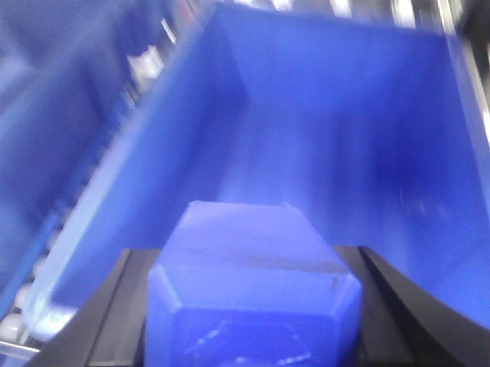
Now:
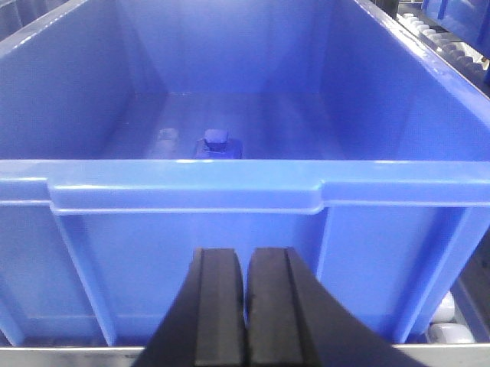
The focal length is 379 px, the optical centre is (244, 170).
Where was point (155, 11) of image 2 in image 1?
[251, 27]
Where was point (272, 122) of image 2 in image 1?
[343, 158]
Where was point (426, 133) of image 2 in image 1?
[477, 298]
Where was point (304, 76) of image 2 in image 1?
[386, 104]
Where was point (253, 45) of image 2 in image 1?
[342, 70]
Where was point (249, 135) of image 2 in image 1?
[319, 172]
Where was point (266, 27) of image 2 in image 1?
[359, 57]
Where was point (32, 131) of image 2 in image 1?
[145, 198]
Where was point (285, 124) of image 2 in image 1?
[356, 162]
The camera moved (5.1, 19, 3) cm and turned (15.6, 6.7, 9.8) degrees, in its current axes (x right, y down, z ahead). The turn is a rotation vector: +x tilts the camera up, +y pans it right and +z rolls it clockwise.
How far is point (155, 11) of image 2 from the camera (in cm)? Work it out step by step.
In image 1: (251, 27)
Lens distortion: small
With the camera's turn undone = (251, 27) rotated by (-15.6, -6.7, -9.8) degrees = (193, 140)
Shift in y = 140 − 11 = 129 px
Pixels from centre = 140 − 170 = -30 px
Depth = (focal length × move down − pixels from centre × move ahead) ÷ shift = (379 × 19 − (-30) × 3) ÷ 129 = (7201 − (-90)) ÷ 129 = 7291 ÷ 129 = 56.5 cm
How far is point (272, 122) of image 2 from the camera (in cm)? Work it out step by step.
In image 1: (343, 158)
Lens distortion: small
With the camera's turn undone = (343, 158) rotated by (-15.6, -6.7, -9.8) degrees = (304, 248)
Shift in y = 248 − 122 = 126 px
Pixels from centre = 248 − 170 = 78 px
Depth = (focal length × move down − pixels from centre × move ahead) ÷ shift = (379 × 19 − 78 × 3) ÷ 126 = (7201 − 234) ÷ 126 = 6967 ÷ 126 = 55.3 cm
